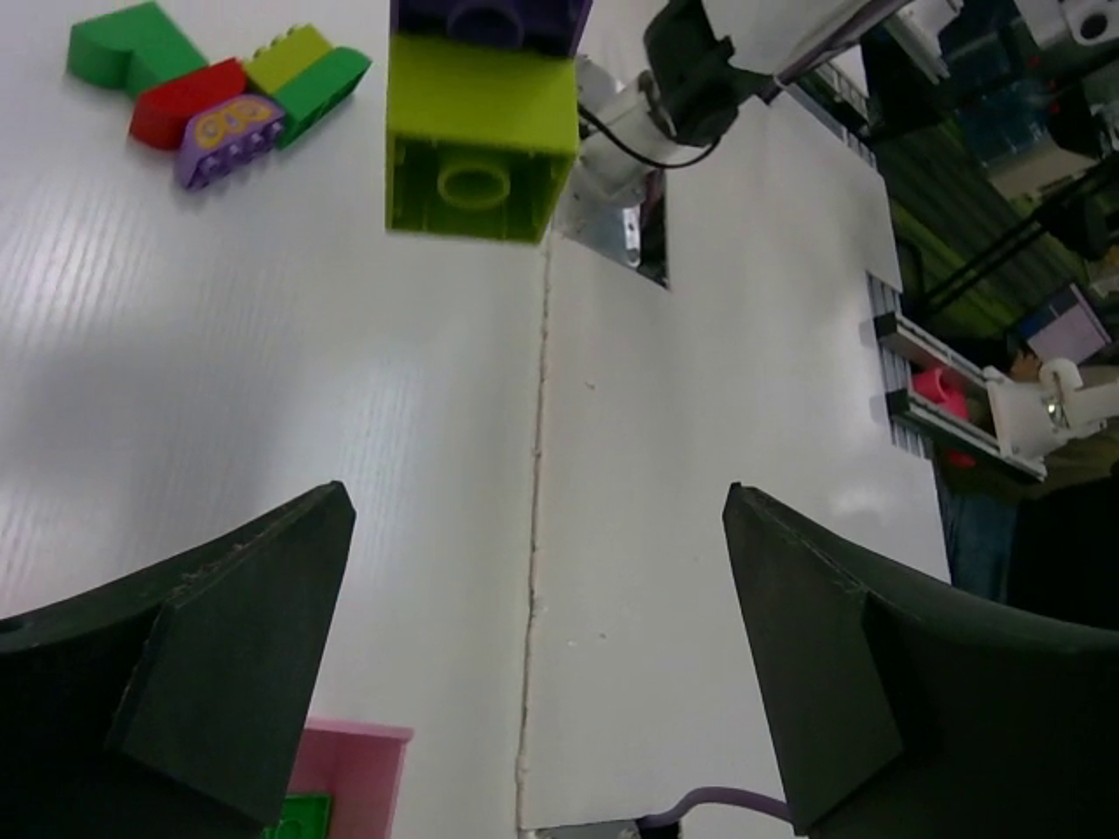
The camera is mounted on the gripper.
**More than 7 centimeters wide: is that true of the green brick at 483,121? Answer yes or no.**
no

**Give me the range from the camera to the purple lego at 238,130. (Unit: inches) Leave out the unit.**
14.2

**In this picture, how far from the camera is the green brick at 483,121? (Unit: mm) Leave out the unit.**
112

